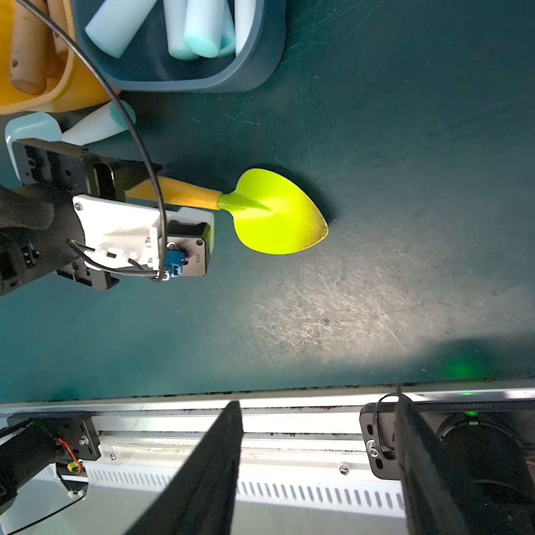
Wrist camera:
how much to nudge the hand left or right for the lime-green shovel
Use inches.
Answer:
left: 1.3
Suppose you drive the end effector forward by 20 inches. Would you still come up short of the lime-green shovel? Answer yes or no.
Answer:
No.
